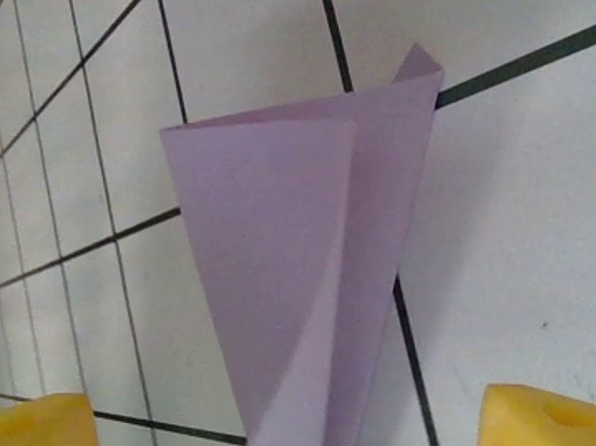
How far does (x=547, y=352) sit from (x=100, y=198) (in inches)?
10.58

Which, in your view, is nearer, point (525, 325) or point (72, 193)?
point (525, 325)

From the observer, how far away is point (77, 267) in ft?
1.333

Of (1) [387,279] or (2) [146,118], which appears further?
(2) [146,118]

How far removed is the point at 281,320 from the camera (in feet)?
0.734

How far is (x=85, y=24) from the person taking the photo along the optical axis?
34.6 cm

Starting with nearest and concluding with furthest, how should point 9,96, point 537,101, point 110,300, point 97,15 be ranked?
point 537,101, point 97,15, point 110,300, point 9,96

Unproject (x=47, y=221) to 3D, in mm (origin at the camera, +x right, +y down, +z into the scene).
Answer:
(-173, -1, 444)

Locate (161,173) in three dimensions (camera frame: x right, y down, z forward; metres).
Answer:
(-0.063, -0.023, 0.298)

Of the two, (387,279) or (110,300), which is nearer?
(387,279)

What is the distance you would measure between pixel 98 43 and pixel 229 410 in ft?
0.652

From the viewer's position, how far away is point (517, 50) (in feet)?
0.492

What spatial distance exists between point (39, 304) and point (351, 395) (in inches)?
13.59

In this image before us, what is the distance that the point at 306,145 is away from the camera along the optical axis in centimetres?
18.9

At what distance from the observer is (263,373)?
0.782 feet

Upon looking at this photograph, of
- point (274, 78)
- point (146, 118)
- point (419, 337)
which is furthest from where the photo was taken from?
point (146, 118)

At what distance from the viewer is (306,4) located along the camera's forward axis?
0.204 m

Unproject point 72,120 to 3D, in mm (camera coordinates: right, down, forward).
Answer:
(-134, -61, 381)

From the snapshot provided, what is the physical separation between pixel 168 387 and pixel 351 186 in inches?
7.14

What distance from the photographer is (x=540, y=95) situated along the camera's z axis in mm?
147

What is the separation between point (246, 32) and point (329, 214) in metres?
0.081

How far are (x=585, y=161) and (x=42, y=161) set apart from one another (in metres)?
0.379

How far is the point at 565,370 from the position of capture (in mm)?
154
